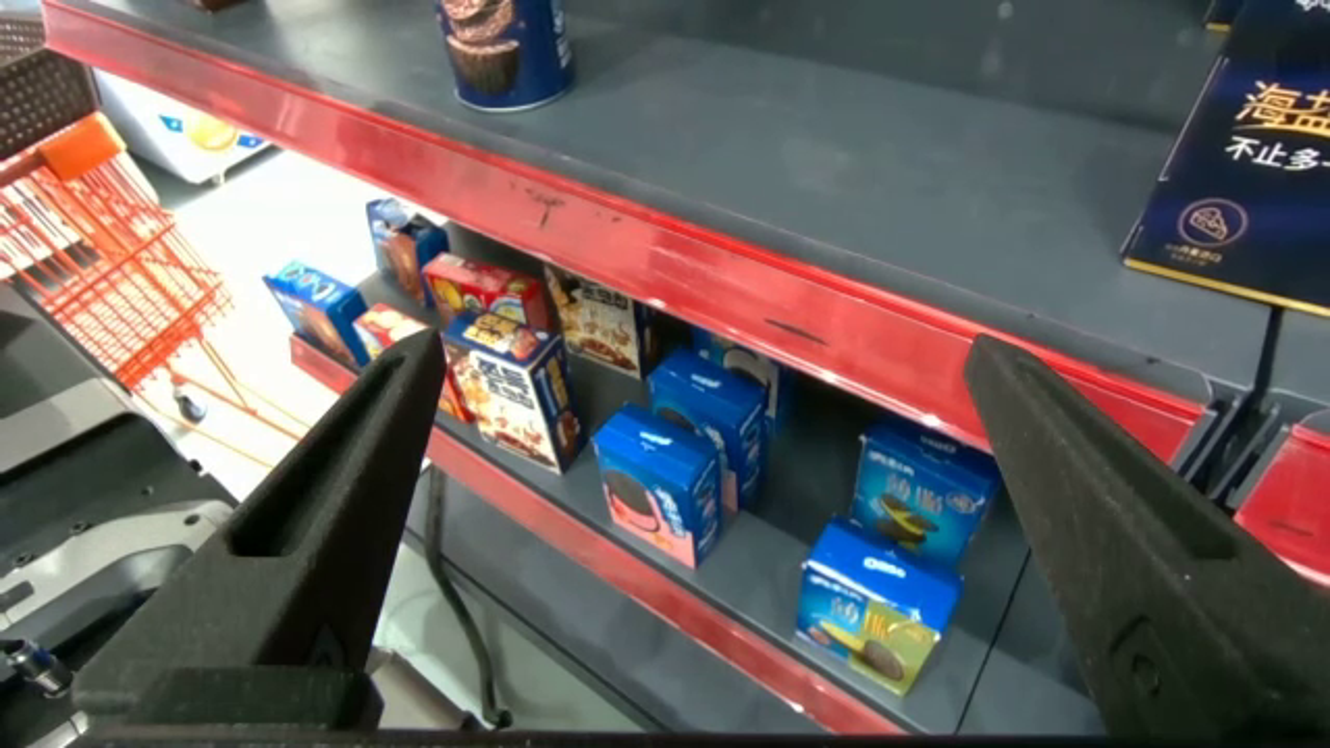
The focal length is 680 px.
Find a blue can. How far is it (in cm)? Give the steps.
Pixel: (506, 40)
Edges: (449, 55), (570, 55)
Size in the image = 570 − 449 = 121 px
True size ≈ 6.2 cm
Distance = focal length × true size ÷ size in the image = 680 × 6.2 ÷ 121 = 34.8 cm
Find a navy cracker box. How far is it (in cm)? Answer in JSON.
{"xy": [1231, 235], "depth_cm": 21.3}
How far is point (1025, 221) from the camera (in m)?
0.262
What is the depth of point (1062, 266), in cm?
24.3
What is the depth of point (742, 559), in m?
0.613
